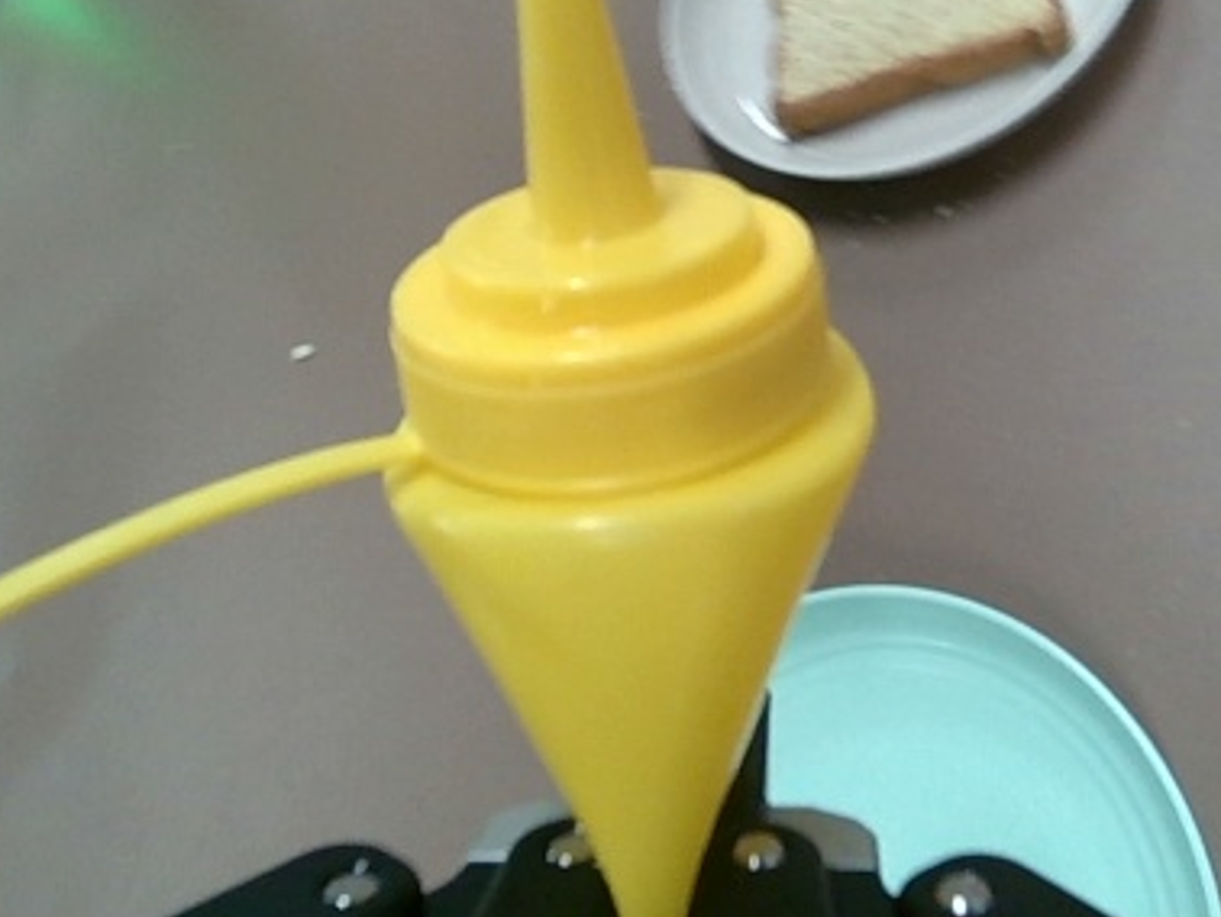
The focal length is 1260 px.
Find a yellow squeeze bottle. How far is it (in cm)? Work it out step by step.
Location: (637, 405)
Endpoints: (404, 419), (826, 542)
Size in the image = √((826 - 404)² + (542 - 419)²) = 440 px
True size ≈ 3.5 cm
Distance = focal length × true size / size in the image = 1260 × 3.5 / 440 = 10.0 cm
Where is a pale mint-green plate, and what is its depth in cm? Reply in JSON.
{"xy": [931, 721], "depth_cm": 37.3}
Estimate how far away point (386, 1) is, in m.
0.658
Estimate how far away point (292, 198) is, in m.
0.623
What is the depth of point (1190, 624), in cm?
36.0
